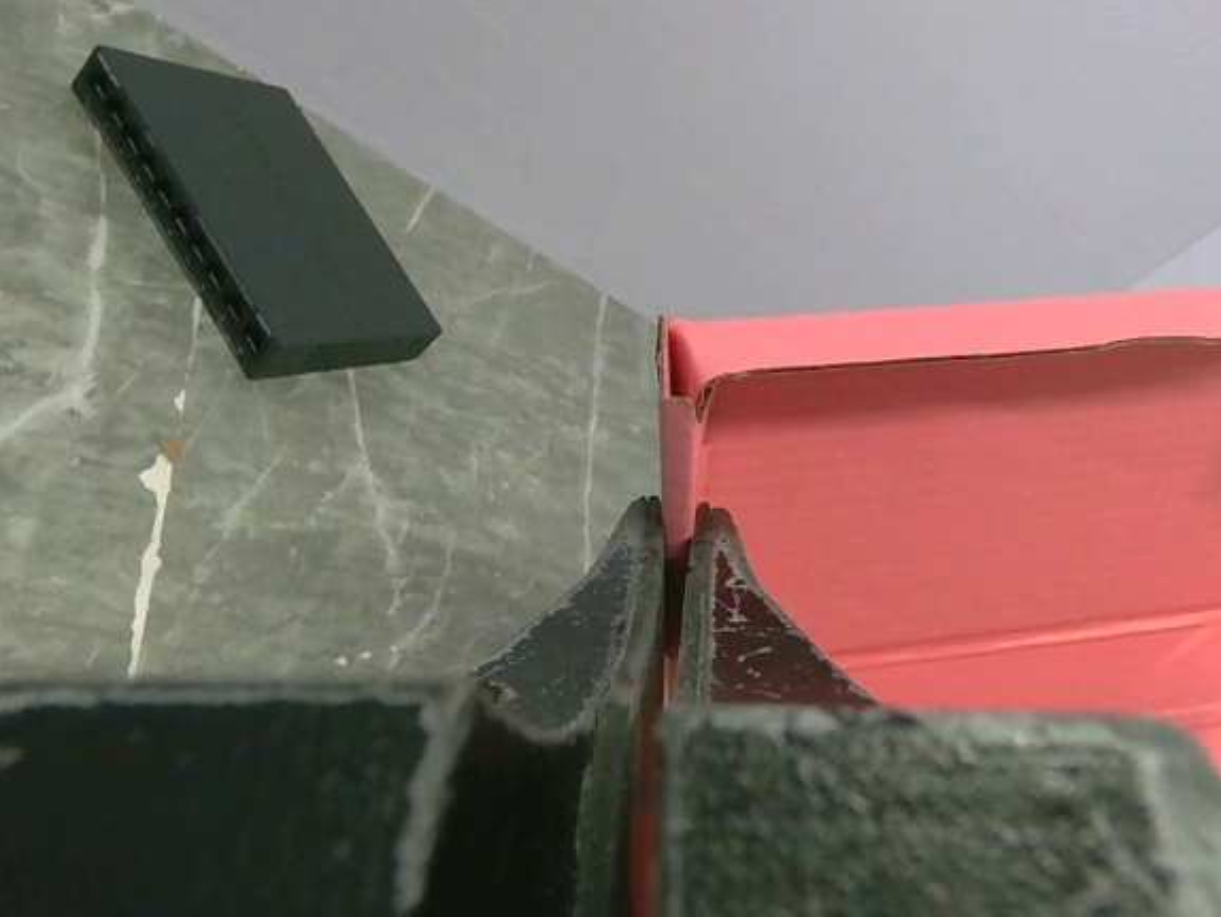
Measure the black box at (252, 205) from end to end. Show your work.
Physical span ≈ 16.2 cm
Endpoints: (163, 63), (351, 364)
Span in pixels = √((351 - 163)² + (364 - 63)²) = 355 px
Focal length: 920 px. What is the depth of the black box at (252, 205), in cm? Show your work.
Depth = focal length · physical span / span in pixels = 920 · 16.2 / 355 = 42.0 cm
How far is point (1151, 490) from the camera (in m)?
0.169
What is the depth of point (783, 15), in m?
0.565
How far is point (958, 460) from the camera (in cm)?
15.7
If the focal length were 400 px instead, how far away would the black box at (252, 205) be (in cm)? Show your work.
Depth = focal length · physical span / span in pixels = 400 · 16.2 / 355 = 18.3 cm
